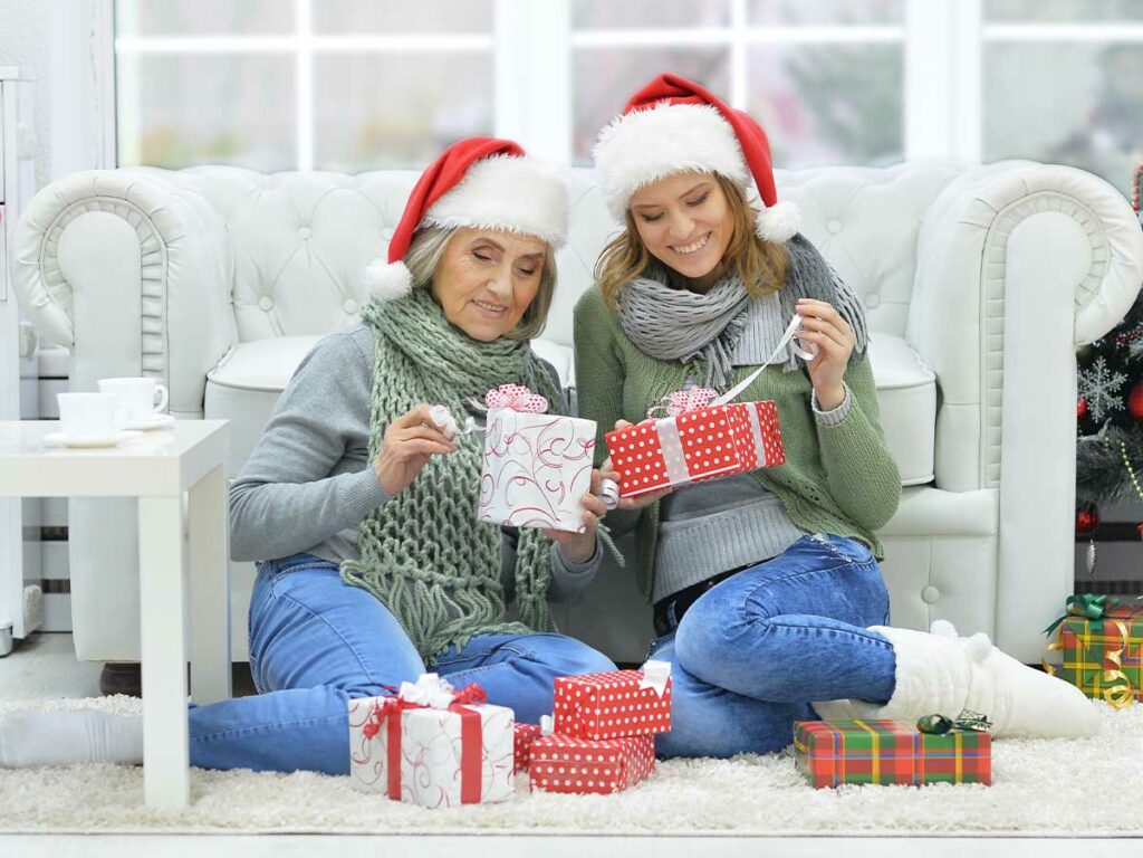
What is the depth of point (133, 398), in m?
4.175
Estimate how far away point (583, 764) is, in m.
4.063
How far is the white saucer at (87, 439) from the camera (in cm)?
399.3
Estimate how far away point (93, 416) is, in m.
3.999
